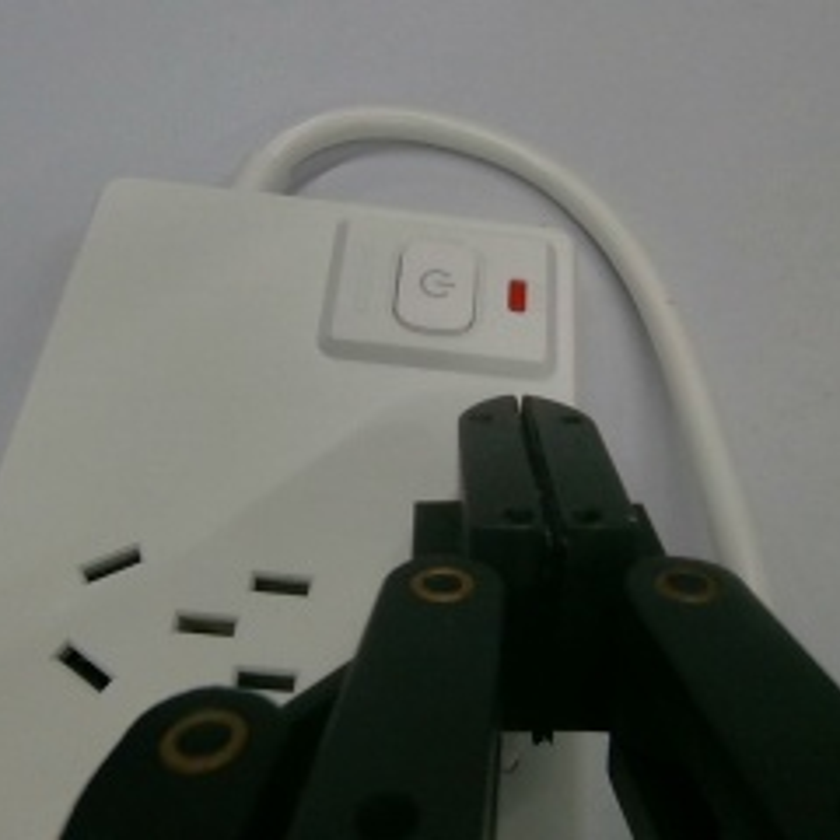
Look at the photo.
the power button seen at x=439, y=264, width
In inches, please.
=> It measures about 0.5 inches.
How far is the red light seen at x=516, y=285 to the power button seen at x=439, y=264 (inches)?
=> My estimate is 0.5 inches.
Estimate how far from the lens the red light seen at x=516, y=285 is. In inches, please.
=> About 5.1 inches from the camera.
